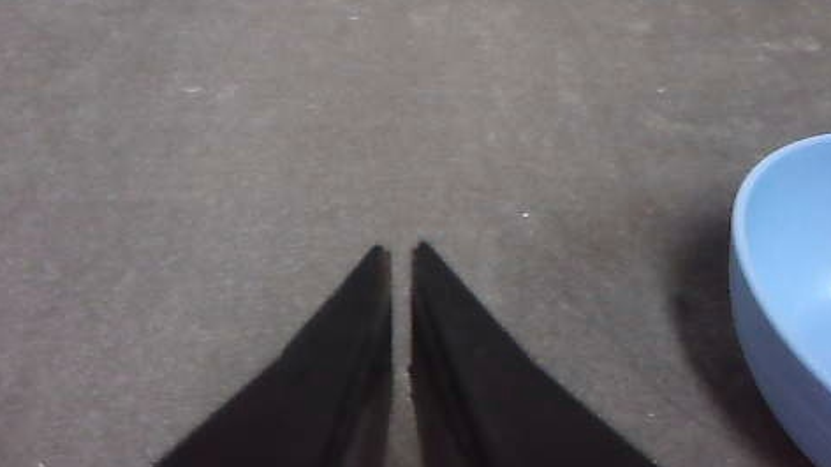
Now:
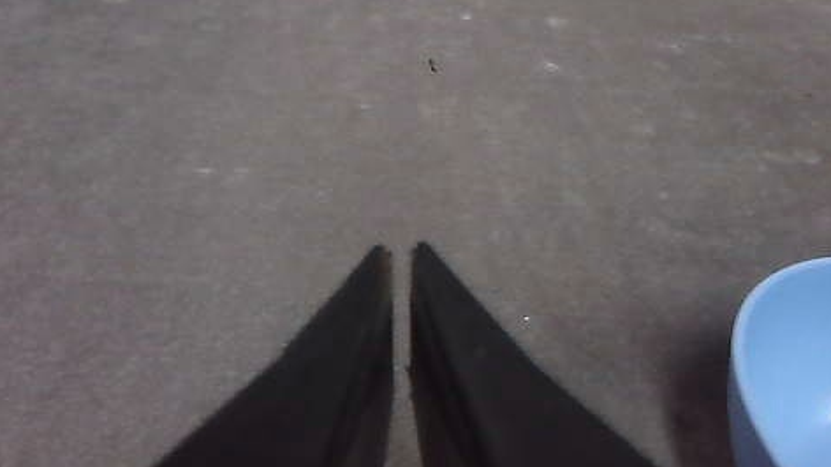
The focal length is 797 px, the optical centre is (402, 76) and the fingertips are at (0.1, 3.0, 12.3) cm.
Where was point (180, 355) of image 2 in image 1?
[178, 268]
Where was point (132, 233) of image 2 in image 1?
[122, 153]
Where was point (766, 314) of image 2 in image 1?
[765, 194]
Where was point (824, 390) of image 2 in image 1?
[828, 265]
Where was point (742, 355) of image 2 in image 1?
[743, 240]
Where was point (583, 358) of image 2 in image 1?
[583, 250]
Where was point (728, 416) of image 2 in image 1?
[730, 299]
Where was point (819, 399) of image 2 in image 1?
[823, 274]
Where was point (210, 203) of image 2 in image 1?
[200, 121]
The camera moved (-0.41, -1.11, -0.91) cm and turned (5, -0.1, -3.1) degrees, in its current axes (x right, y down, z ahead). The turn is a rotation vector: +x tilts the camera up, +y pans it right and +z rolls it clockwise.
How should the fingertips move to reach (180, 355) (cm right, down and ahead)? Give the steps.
In image 1: (178, 268)
Lens distortion: small, but there's too little parallax to triangulate reliably
Depth by eye ≈ 27.7 cm
Right of the camera = (x − centre x) × depth / focal length = (180 − 402) × 27.7 / 797 = -7.7 cm
Down from the camera = (y − centre y) × depth / focal length = (355 − 76) × 27.7 / 797 = 9.7 cm
Offset = (right, down, depth) − fingertips = (-7.7, 9.7, 27.7) − (0.1, 3.0, 12.3) = (-7.8, 6.7, 15.4) cm
Between the fingers? no
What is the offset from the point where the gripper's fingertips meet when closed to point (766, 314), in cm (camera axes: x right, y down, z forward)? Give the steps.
In image 1: (765, 194)
Lens distortion: small
Without the rotation = (765, 194) rotated by (-5, 0.1, 3.1) degrees = (764, 286)
Disparity in y = 286 − 314 = -28 px
Pixels from centre = 286 − 76 = 210 px
Depth = (focal length × move down − pixels from centre × move ahead) / disparity = (797 × (-1.11) − 210 × (-0.91)) / (-28) = (-884.67 − (-191.1)) / (-28) = -693.57 / (-28) = 24.8 cm
Right of the camera ≈ 11.2 cm
Down from the camera ≈ 7.3 cm
Offset = (right, down, depth) − fingertips = (11.2, 7.3, 24.8) − (0.1, 3.0, 12.3) = (11.1, 4.3, 12.5) cm
Between the fingers? no
